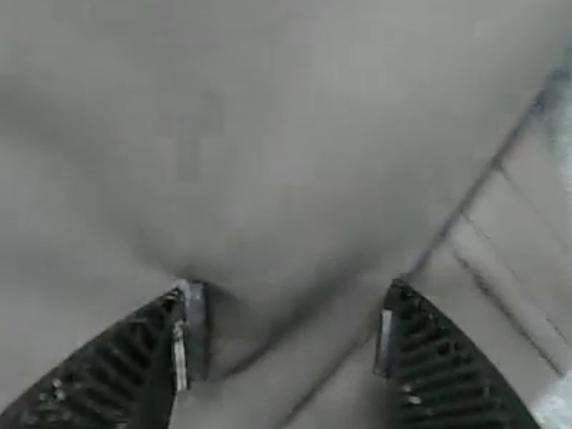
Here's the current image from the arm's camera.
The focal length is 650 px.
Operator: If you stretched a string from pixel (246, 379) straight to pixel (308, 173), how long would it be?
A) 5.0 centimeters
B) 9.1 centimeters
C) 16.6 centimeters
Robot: A
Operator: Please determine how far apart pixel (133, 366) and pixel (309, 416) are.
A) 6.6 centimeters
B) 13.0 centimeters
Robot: A
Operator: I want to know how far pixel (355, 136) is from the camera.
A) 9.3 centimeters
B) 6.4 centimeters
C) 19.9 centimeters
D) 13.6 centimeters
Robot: D
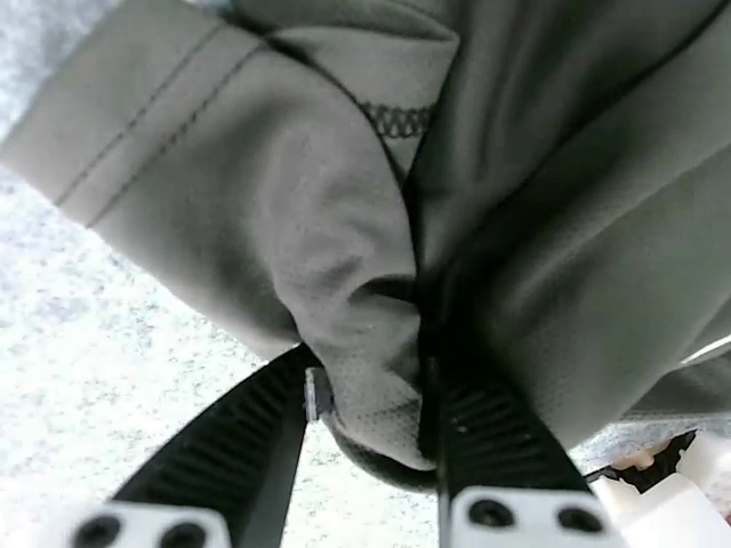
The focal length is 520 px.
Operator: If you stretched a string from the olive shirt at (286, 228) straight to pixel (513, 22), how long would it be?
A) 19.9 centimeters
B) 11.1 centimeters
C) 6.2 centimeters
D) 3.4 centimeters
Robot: C
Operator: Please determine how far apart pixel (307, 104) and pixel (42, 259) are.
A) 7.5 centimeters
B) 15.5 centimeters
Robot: A
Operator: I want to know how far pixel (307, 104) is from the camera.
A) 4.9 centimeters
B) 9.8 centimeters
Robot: B
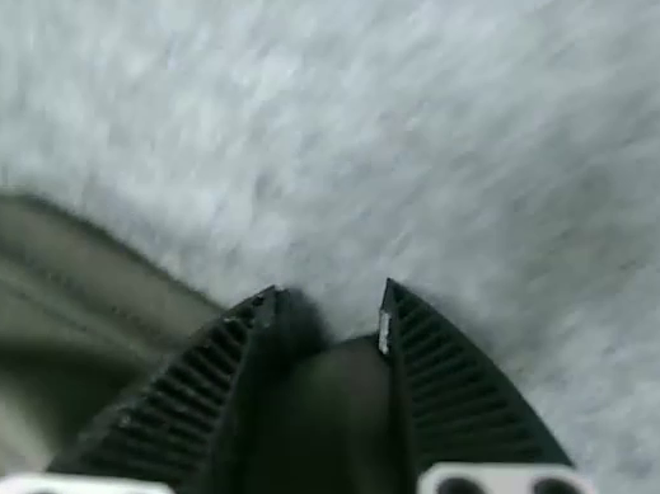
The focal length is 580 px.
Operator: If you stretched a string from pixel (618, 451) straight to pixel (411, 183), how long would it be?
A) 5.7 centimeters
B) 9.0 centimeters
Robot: B
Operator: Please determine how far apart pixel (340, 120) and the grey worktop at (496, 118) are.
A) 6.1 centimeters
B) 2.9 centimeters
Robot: B
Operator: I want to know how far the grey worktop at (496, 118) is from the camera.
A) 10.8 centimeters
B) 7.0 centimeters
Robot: A
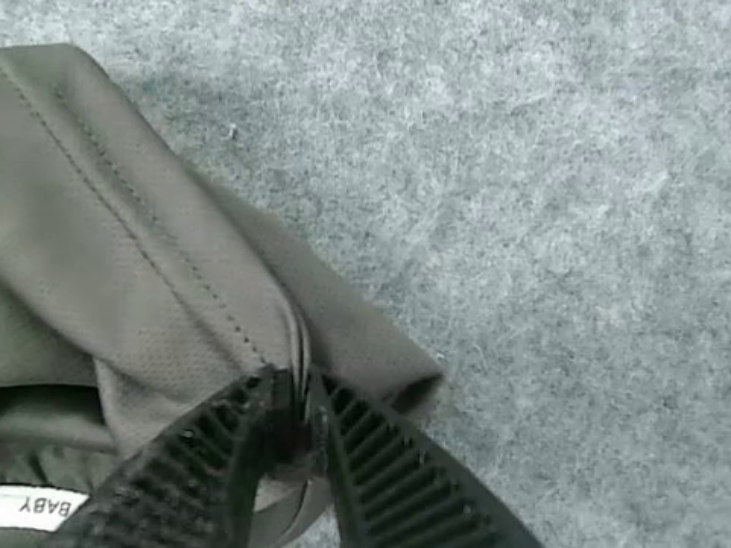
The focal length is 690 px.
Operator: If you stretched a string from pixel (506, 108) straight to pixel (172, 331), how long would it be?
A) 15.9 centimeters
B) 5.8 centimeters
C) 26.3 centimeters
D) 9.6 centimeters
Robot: D
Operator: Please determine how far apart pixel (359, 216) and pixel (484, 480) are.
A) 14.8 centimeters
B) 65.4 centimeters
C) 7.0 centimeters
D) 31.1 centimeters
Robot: C
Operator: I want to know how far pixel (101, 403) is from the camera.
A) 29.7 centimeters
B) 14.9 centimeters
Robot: B
